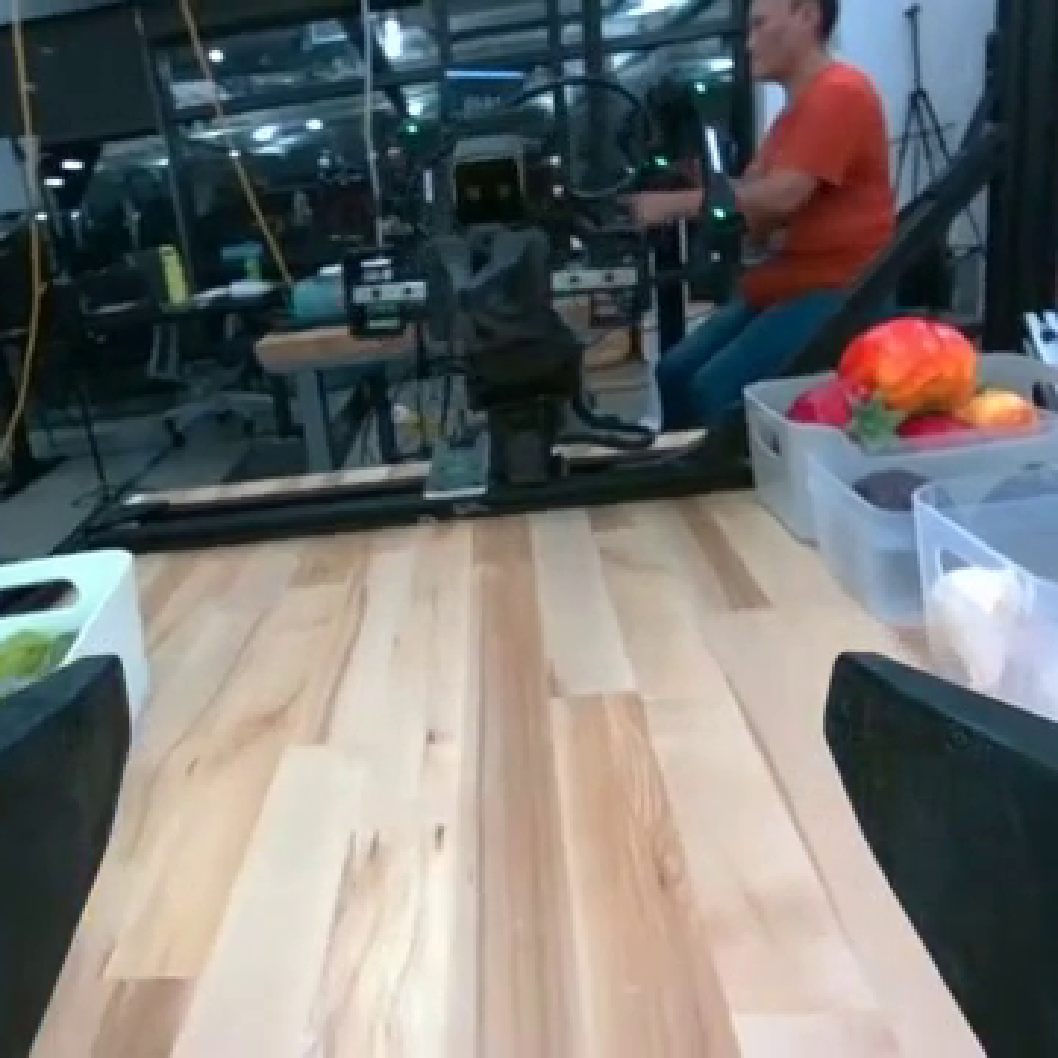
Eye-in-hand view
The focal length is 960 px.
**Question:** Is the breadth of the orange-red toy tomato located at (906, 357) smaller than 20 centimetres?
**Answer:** yes

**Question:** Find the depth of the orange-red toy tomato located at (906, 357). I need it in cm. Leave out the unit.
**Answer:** 59.8

